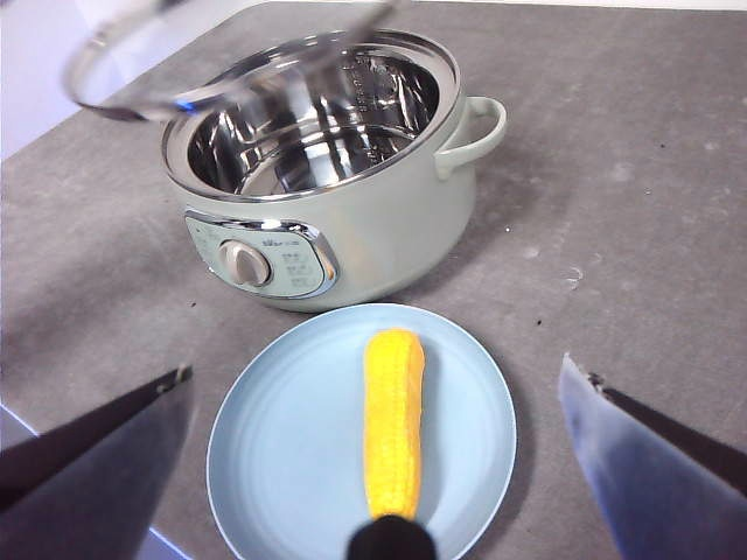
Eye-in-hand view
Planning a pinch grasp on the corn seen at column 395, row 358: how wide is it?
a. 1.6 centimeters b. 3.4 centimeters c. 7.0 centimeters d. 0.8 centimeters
b

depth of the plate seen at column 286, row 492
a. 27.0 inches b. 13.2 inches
b

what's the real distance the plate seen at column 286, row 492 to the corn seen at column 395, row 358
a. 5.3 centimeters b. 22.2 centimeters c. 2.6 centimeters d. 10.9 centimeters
d

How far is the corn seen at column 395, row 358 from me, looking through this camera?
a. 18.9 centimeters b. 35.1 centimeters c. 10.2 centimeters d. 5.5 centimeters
b

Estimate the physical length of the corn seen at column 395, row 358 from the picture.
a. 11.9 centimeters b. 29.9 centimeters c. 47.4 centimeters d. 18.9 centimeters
a

